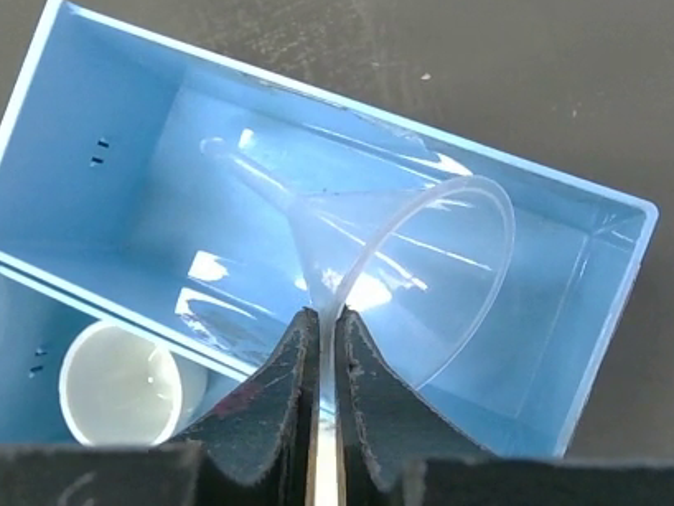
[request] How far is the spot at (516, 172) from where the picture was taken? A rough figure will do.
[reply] 16 centimeters.
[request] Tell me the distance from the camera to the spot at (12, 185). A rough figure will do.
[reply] 18 centimeters.
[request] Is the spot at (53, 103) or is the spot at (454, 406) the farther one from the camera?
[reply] The spot at (454, 406).
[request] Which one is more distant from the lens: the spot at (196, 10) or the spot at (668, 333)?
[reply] The spot at (196, 10).
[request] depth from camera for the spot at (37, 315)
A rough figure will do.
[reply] 21 centimeters.
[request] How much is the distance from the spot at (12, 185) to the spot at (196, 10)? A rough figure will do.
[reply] 10 centimeters.
